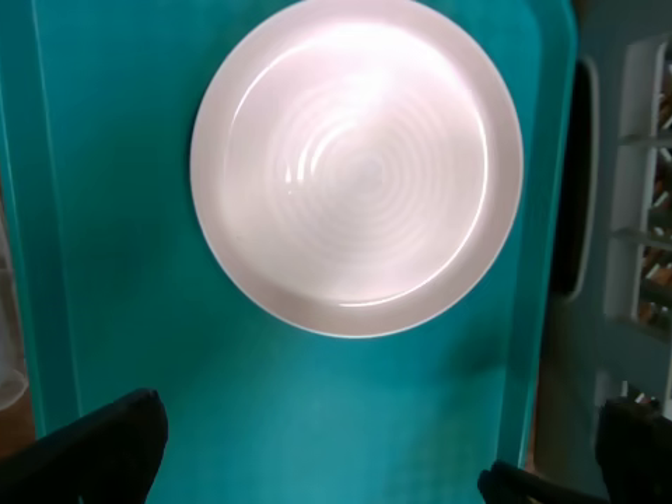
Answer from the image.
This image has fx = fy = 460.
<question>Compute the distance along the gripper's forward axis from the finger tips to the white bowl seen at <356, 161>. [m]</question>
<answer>0.192</answer>
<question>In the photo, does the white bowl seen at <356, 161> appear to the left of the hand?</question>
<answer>yes</answer>
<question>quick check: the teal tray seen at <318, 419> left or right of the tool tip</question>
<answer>left</answer>
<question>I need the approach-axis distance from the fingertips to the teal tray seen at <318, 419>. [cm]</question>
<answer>15.0</answer>
